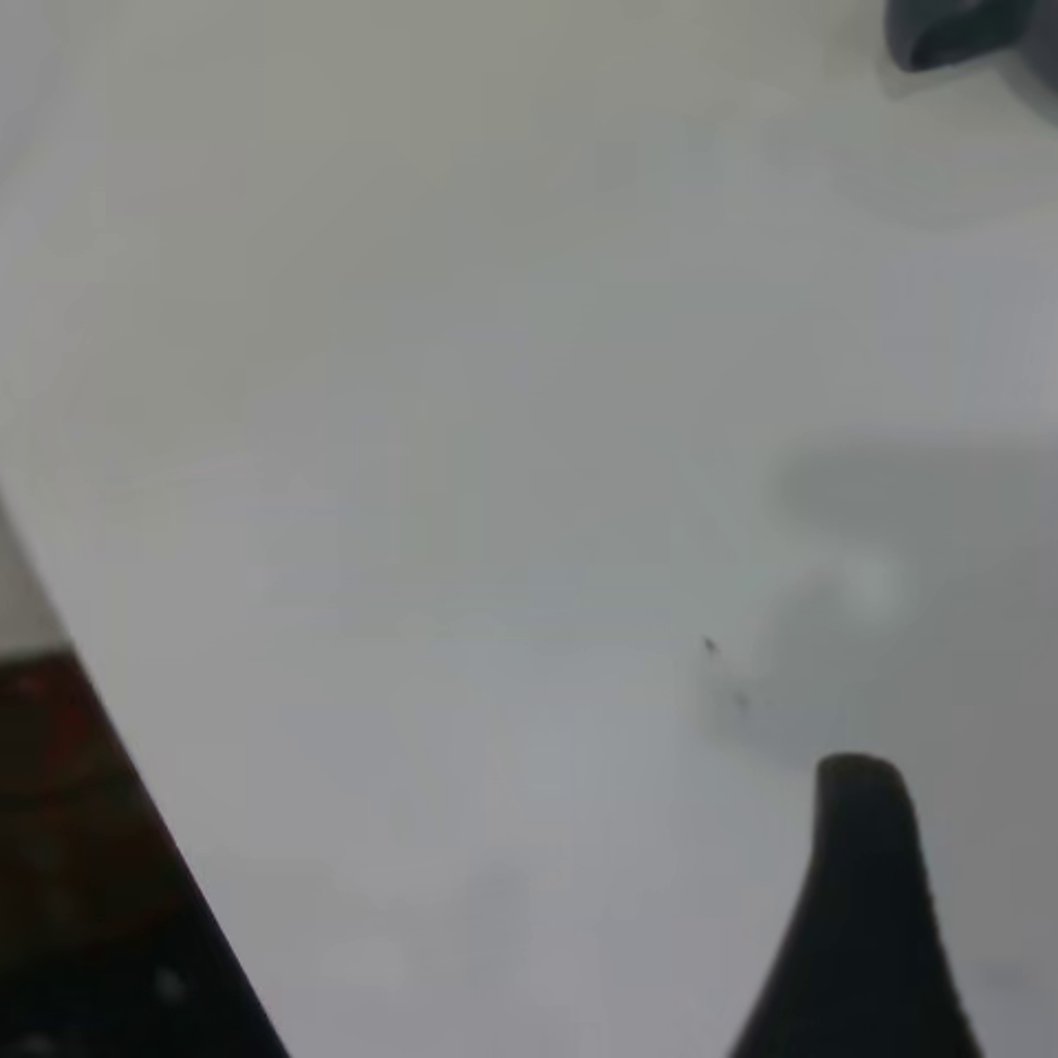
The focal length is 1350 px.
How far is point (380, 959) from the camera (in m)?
0.492
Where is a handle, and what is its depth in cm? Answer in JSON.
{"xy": [931, 34], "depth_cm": 40.5}
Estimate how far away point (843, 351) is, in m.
0.433
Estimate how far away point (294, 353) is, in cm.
48.7
